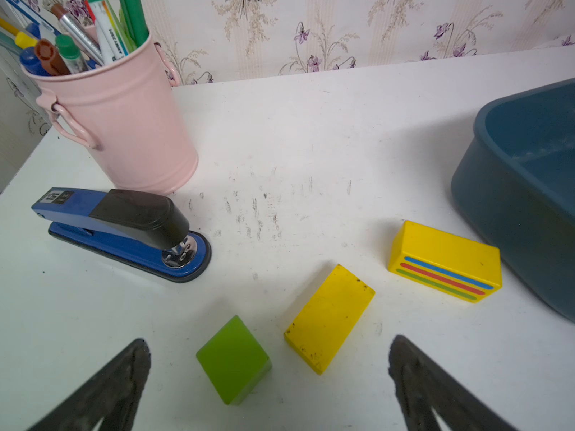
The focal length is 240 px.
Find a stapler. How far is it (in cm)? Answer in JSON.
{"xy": [129, 225], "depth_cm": 15.1}
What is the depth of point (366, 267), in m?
0.18
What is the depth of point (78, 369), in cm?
15.9
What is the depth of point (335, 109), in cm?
31.1
